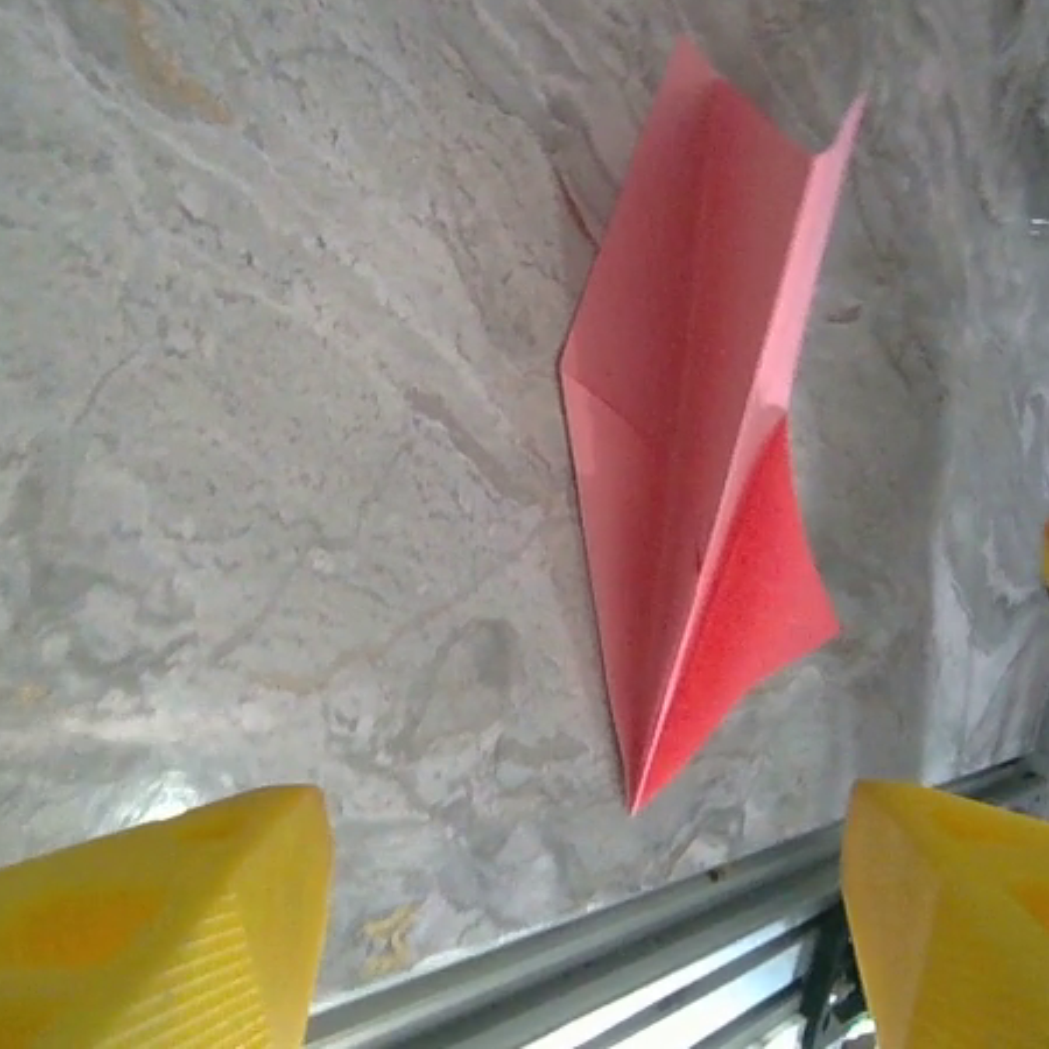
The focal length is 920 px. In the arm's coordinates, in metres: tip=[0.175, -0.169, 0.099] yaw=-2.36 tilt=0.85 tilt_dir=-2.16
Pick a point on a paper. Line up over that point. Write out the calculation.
Paper: pixel (686, 336)
Spot straight below the gripper: (172, 596)
Gap right in the picture ≈ 0.136 m
Gap up in the picture ≈ 0.030 m
Picture right, in the arm's axes = (cos(yaw), sin(yaw)) = (cos(-2.36), sin(-2.36)) = (-0.710, -0.704)
Picture up, in the arm's axes = (-sin(yaw), cos(yaw)) = (0.704, -0.710)
Move = gap right × picture right + gap up × picture up = 0.136 × (-0.710, -0.704) + 0.030 × (0.704, -0.710) = (-0.075, -0.117) m
New position = tip + move = (0.175, -0.169) + (-0.075, -0.117) = (0.100, -0.286) m
Distance to move = √((-0.075)² + (-0.117)²) = 0.139 m
Lined up before the move (within 0.02 m)? 0.139 ≥ 0.02, so no
